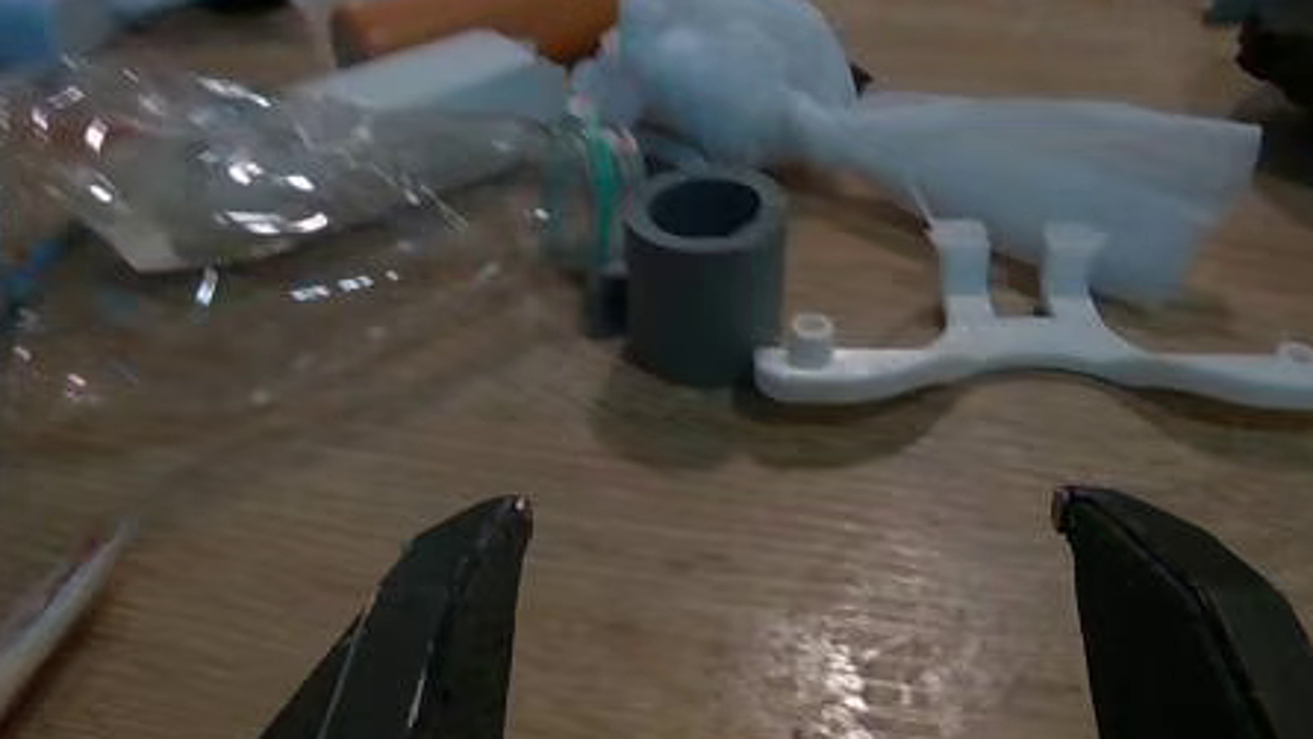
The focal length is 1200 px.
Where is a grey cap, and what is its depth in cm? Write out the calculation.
Location: (705, 272)
Opposite edges: (706, 166), (706, 387)
Span in pixels = 387 - 166 = 221 px
Real span ≈ 4.0 cm
Depth = focal length · real span / span in pixels = 1200 · 4.0 / 221 = 21.7 cm
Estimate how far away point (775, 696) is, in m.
0.157
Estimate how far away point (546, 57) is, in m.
0.306
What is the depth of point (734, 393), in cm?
21.3
